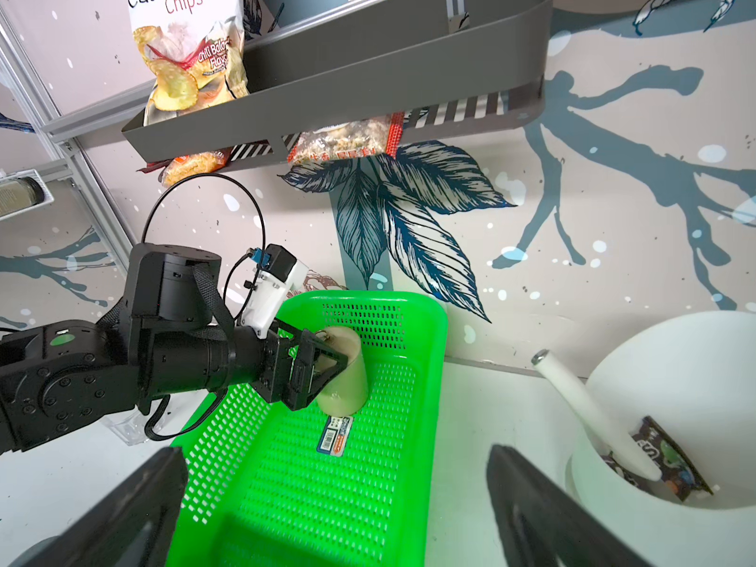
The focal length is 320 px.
Please report the distance between the fingertips and the tea canister @ (345, 388). (in centimetres) Format: JSON
Answer:
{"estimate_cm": 32.3}
By how much should the gripper move forward to bring its tips level with the bright green basket @ (437, 367)? (in centimetres) Format: JSON
Answer:
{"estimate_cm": 20.7}
Can you confirm the bright green basket @ (437, 367) lies to the right of the end effector? Format: JSON
Answer:
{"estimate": true}
Estimate the camera's range to the white bowl @ (687, 353). (in centimetres) Format: JSON
Answer:
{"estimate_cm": 25.1}
